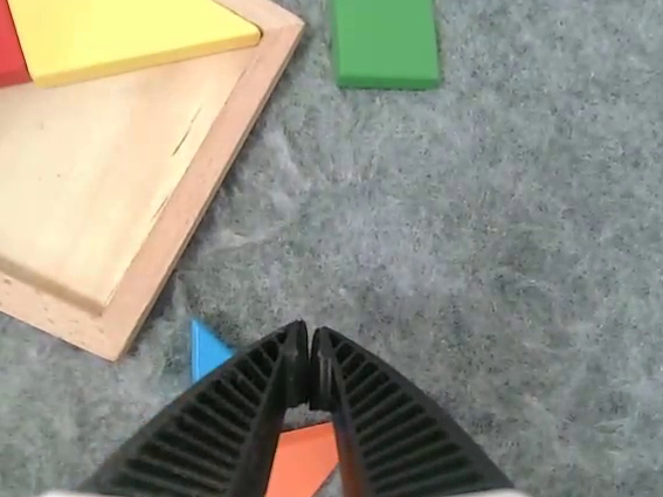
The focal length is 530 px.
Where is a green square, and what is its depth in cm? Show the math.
Pixel: (384, 33)
Edges: (330, 32), (436, 32)
Size in the image = 436 - 330 = 106 px
True size ≈ 3.7 cm
Depth = focal length · true size / size in the image = 530 · 3.7 / 106 = 18.5 cm
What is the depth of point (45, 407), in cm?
15.4
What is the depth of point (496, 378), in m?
0.182
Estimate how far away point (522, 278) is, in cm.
18.9
